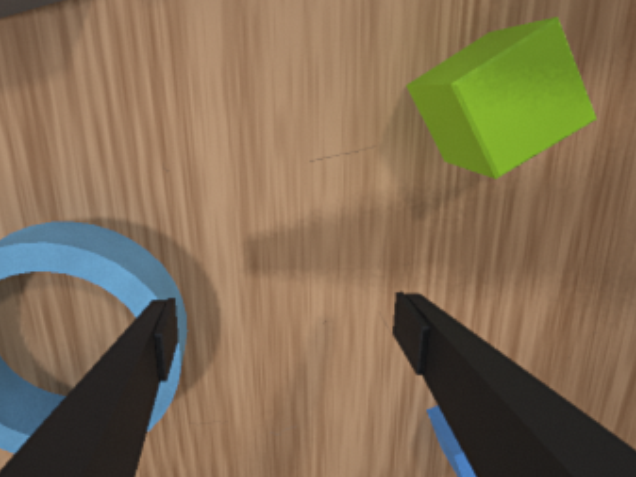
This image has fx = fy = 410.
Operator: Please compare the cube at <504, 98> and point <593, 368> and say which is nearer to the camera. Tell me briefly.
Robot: Going with the cube at <504, 98>.
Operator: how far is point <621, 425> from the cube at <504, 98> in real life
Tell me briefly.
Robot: Roughly 20.4 centimeters.
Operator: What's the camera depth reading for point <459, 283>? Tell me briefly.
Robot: 20.0 centimeters.
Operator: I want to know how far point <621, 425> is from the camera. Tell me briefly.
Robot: Somewhere near 25.0 centimeters.
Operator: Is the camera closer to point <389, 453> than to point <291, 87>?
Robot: no
